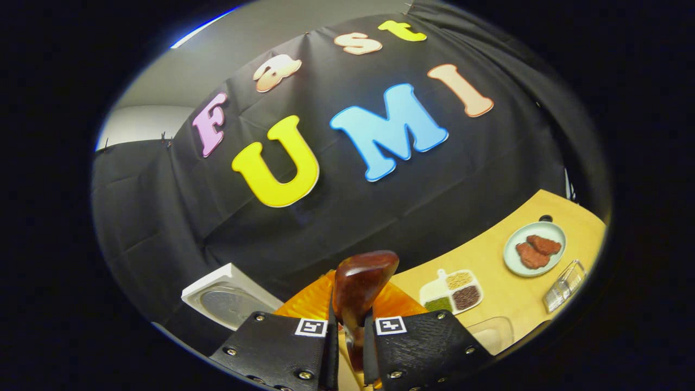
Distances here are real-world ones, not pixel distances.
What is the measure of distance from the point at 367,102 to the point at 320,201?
437 millimetres

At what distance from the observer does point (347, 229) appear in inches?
24.52

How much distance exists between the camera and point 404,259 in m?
0.614

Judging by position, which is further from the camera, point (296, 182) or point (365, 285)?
point (296, 182)

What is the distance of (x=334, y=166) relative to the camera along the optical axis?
59.1 centimetres

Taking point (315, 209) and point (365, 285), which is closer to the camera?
point (365, 285)

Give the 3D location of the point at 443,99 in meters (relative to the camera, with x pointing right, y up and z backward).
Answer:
(0.355, 0.422, -0.483)

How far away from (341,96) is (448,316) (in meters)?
0.691

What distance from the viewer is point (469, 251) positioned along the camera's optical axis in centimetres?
43.0

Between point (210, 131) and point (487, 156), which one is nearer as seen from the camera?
point (487, 156)

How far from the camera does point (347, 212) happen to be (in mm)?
612

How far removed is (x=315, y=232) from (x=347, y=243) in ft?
0.419

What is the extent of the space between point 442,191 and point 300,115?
60.1cm

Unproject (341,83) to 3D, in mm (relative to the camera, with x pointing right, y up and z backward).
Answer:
(-29, 494, -530)

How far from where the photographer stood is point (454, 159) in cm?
52.3

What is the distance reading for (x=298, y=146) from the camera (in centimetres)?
58.2

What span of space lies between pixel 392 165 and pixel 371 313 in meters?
0.546

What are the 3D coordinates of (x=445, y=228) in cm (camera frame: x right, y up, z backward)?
(35.4, -12.1, -57.0)

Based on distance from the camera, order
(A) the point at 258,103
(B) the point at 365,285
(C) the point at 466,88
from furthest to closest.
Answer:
(A) the point at 258,103 → (C) the point at 466,88 → (B) the point at 365,285

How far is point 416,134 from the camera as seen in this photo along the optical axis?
1.752 ft

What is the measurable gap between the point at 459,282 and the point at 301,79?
0.956 meters

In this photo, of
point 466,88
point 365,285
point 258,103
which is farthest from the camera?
point 258,103

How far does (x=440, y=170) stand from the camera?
0.542 metres
